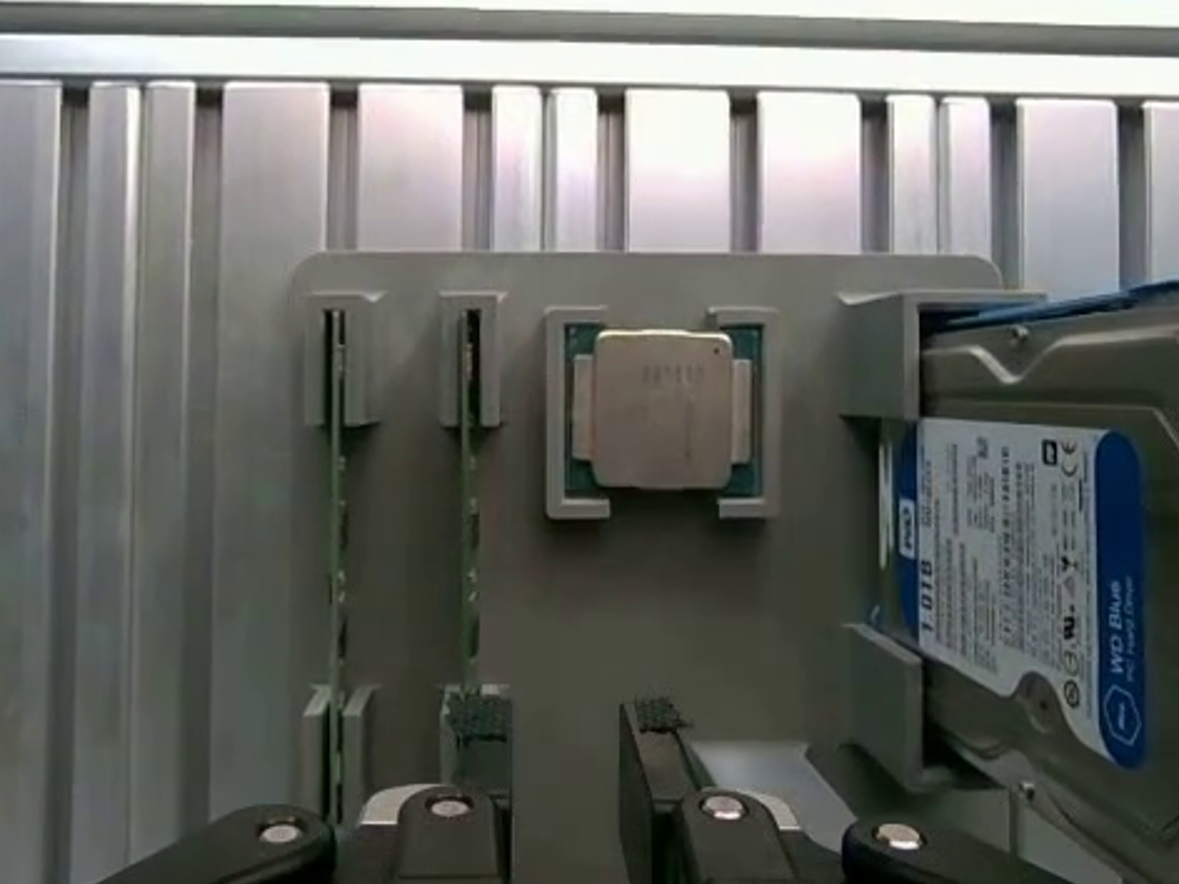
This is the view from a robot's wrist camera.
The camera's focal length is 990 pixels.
The square silver processor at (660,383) is not as close as the hard drive to which side edge of the photo, left or right?
right
If this photo were mirrored by mistake, on which side of the square silver processor would the hard drive appear, left or right?
left
If they were exactly equal in size, which would fill less of the frame: the hard drive or the square silver processor?
the square silver processor
Suppose a leash fixed at the camera lets a toy go as far as the hard drive at most. Could the toy get to the square silver processor?
no
